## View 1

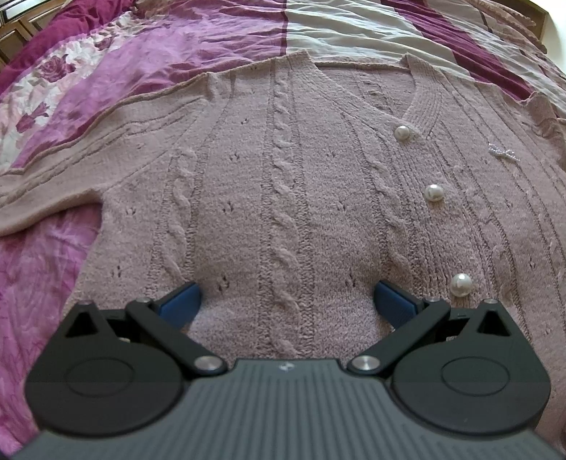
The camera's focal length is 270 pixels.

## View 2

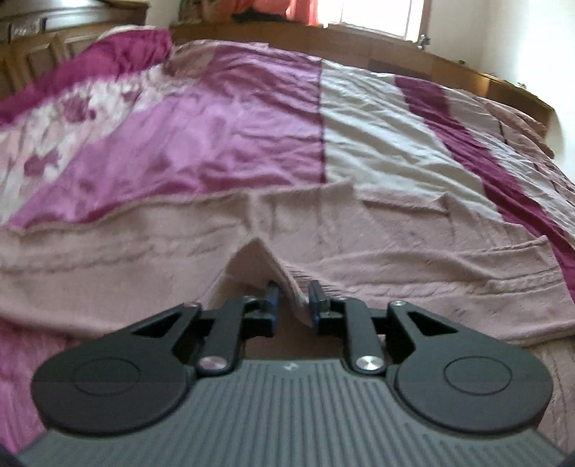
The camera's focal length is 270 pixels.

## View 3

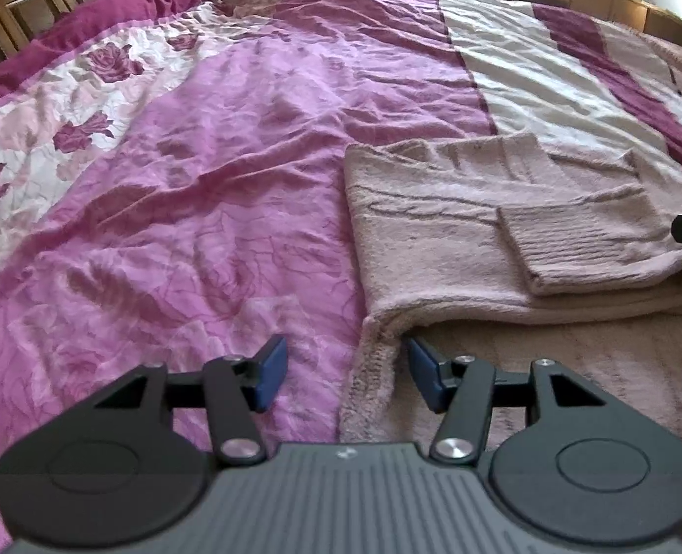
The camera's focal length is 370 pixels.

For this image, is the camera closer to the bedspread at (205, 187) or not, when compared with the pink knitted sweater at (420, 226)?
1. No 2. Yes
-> 1
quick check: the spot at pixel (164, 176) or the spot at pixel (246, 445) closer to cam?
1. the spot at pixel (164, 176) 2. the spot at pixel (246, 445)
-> 2
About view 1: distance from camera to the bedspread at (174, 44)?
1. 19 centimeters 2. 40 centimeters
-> 2
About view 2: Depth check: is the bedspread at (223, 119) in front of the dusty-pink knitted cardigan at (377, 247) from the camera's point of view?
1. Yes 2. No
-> 2
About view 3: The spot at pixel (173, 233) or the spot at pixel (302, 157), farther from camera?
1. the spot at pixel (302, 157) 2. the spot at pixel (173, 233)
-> 1
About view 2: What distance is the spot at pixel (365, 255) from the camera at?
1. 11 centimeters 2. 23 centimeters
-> 2
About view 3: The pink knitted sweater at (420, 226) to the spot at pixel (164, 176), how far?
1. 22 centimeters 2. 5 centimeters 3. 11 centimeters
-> 1
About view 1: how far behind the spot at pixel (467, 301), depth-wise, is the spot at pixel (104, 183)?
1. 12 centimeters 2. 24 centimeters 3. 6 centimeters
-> 3
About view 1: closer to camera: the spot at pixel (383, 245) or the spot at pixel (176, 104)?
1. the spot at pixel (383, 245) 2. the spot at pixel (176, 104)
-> 1
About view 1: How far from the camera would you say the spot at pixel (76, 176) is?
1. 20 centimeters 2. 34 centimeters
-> 1
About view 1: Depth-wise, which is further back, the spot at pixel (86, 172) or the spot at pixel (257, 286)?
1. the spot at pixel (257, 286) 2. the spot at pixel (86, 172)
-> 2
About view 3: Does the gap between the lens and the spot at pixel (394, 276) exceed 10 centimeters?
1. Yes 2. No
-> 1
